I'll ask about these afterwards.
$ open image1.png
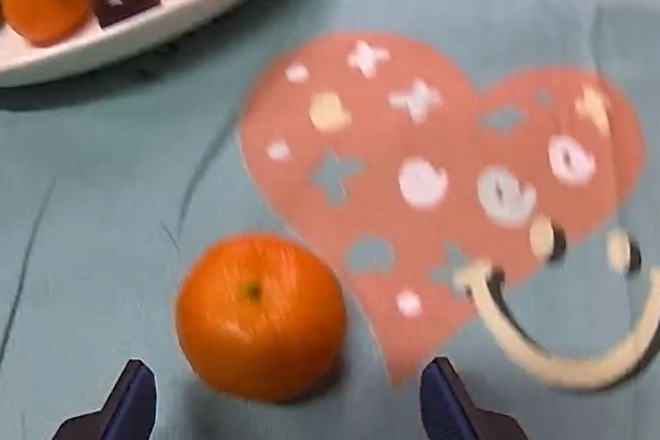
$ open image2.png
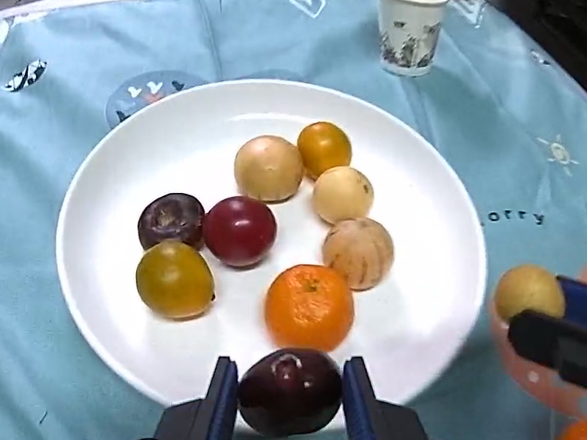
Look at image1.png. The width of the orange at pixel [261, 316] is 1.7 inches.
